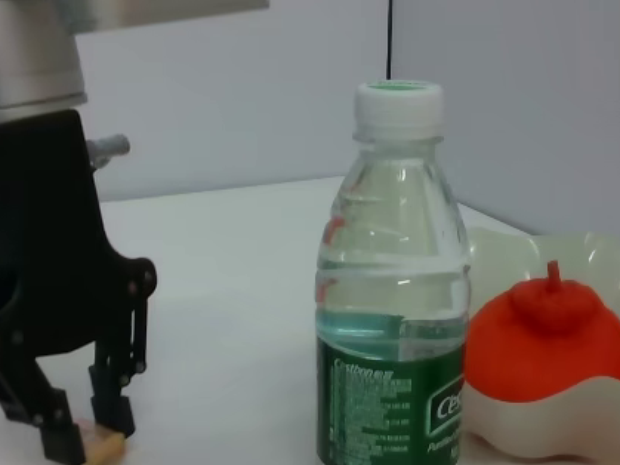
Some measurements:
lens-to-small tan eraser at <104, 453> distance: 39.9 cm
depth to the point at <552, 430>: 37.8 cm
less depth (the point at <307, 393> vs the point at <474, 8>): The point at <307, 393>
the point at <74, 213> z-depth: 34.7 cm
